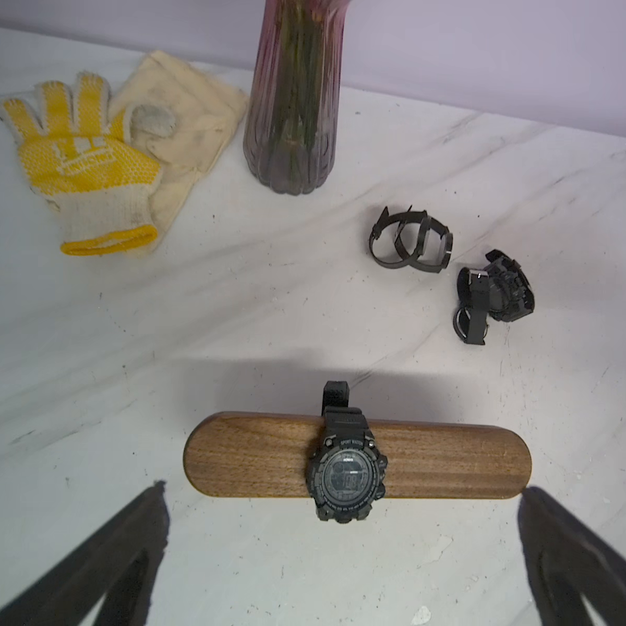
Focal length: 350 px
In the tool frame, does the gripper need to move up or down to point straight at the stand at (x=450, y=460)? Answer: down
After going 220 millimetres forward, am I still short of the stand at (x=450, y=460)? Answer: No
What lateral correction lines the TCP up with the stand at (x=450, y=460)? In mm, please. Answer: 77 right
